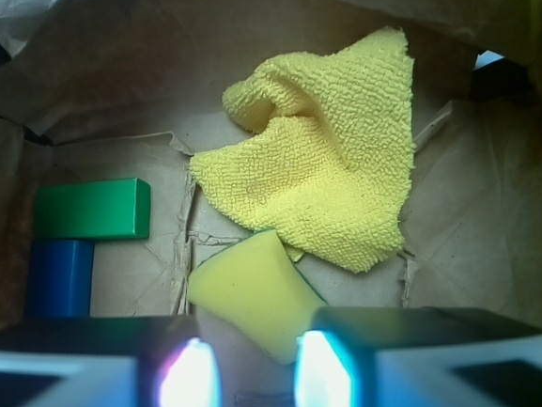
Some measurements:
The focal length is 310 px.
Q: Tell me the move, in the camera's own directions (left/right, up/down, forward/back), that brings the sponge at (249,284) to where the yellow terry cloth at (322,175) is. Measure in centimeters.
A: 3.3 to the right, then 4.8 up, then 0.8 forward
Q: Compared with 20 centimetres, is the yellow terry cloth at (322,175) wider? True or false?
A: false
